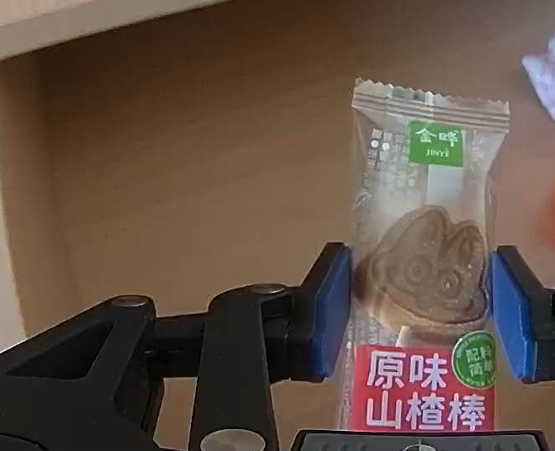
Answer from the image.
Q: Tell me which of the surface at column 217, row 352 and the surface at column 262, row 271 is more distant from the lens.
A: Looks like the surface at column 262, row 271.
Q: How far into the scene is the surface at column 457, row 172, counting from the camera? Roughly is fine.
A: Roughly 14 cm.
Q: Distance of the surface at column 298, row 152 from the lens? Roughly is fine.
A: Roughly 31 cm from the viewpoint.
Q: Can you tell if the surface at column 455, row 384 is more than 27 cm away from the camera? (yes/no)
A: No
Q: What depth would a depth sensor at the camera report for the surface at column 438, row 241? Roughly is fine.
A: I'd say 13 cm.
